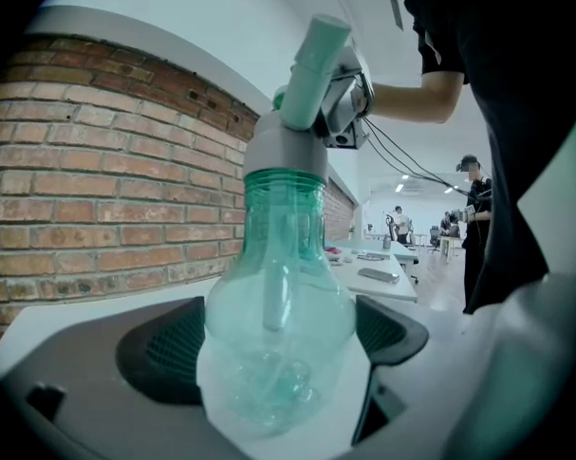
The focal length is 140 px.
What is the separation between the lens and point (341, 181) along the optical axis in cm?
139.6

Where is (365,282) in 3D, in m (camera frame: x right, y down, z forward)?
(0.274, 0.184, 0.452)

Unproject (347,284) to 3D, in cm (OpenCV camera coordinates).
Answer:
(20.4, 18.5, 45.1)

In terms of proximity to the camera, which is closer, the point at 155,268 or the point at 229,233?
the point at 155,268

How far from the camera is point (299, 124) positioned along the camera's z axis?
0.273 ft

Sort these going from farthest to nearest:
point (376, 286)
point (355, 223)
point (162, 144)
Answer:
1. point (355, 223)
2. point (376, 286)
3. point (162, 144)

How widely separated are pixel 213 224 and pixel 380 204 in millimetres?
4343

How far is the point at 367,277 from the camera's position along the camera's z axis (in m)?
0.491

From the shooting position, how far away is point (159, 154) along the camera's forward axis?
0.919 ft

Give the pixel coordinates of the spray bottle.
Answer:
[281, 300]

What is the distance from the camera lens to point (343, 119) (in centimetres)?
9.7

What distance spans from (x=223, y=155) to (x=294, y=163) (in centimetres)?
49.5

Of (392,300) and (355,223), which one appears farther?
(355,223)

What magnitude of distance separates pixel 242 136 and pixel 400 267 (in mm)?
931

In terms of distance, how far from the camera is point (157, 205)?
0.295 meters

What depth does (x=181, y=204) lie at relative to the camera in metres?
0.352

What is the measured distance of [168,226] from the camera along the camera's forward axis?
323 mm

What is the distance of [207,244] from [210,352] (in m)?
0.336
